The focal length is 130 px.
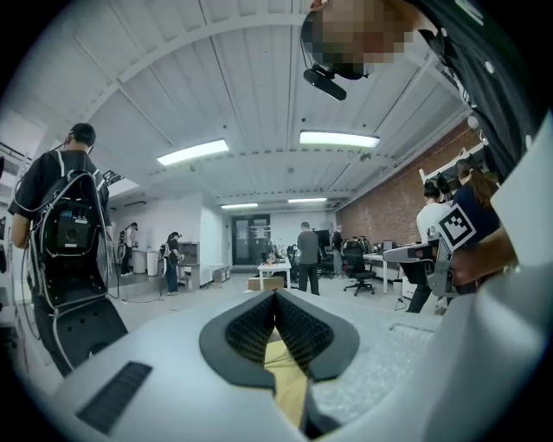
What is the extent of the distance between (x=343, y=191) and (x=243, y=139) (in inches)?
150.14

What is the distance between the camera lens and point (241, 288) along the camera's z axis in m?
3.360

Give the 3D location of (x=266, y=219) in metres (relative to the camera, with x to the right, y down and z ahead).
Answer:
(-0.436, -0.073, 5.463)

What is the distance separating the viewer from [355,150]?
2344 mm

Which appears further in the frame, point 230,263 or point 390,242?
point 230,263

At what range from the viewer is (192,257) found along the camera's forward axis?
3.252 metres

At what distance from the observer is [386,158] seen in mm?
2411

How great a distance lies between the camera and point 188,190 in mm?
3597

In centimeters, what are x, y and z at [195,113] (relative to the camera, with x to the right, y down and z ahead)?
(-113.8, -152.3, 135.9)

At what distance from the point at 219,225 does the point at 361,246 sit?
15.595ft

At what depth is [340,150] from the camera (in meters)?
2.375

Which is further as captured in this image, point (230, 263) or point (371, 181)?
point (230, 263)

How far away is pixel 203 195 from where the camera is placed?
147.43 inches

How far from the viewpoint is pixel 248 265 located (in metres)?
5.349

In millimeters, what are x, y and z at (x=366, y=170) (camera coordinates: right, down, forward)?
(2450, -1375, 3049)

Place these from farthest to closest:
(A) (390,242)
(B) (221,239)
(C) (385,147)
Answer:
(B) (221,239)
(A) (390,242)
(C) (385,147)

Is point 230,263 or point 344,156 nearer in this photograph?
point 344,156

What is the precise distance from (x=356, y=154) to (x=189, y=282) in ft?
16.385

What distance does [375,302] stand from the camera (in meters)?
1.841

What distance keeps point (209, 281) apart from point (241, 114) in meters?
4.381

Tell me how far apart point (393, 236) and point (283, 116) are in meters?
3.571

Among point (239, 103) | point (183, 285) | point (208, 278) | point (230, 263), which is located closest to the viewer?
point (239, 103)

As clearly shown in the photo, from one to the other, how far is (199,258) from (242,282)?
158.7 centimetres
